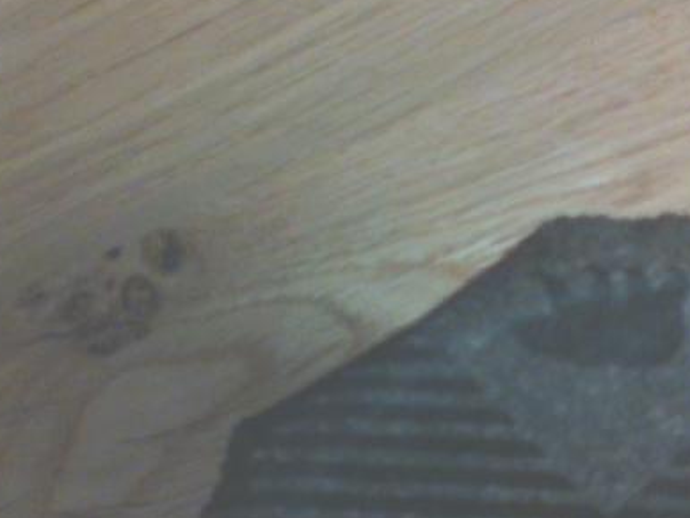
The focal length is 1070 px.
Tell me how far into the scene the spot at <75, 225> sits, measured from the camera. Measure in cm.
Close to 18.3 cm.
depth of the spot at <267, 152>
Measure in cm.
I'd say 18.6 cm.
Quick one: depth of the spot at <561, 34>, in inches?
7.5 in or so.
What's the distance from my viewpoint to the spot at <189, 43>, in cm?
Approximately 19.3 cm.
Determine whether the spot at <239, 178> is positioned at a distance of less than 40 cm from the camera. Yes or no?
Yes
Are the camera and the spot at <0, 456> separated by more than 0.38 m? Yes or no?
No
